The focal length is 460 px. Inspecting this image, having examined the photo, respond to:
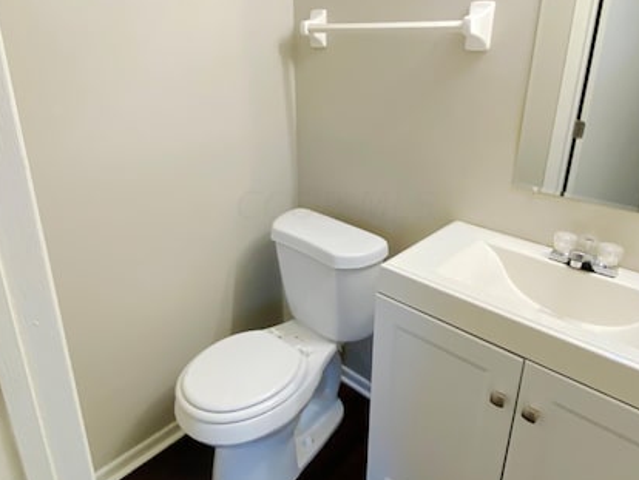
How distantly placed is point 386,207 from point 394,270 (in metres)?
0.54

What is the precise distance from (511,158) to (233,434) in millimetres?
1099

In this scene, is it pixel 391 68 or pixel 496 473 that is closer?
pixel 496 473

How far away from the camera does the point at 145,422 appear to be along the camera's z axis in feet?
5.65

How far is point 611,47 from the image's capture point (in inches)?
42.8

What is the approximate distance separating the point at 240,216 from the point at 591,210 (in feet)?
3.86

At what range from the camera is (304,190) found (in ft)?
6.33

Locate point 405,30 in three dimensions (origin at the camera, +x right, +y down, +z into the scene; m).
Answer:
(0.27, -0.65, 1.37)

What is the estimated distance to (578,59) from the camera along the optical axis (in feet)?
3.66

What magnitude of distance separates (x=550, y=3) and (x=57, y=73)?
1.27 meters

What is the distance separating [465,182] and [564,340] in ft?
2.06

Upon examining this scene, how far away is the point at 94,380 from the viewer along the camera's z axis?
5.00 ft

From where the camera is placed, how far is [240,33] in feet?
5.02

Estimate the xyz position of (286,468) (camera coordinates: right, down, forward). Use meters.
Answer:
(-0.11, 0.75, 1.61)

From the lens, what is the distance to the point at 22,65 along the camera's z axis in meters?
1.12

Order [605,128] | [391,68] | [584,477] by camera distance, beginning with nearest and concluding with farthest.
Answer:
[584,477]
[605,128]
[391,68]

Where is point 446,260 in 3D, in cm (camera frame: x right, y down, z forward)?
(34, 5, 122)

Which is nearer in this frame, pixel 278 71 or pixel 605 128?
pixel 605 128

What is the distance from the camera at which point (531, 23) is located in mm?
1145

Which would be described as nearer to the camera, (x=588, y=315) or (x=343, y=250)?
(x=588, y=315)

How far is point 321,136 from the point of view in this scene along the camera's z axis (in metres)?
1.76

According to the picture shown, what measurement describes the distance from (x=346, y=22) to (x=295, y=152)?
0.56 m

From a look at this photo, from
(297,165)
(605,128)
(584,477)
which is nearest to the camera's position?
(584,477)
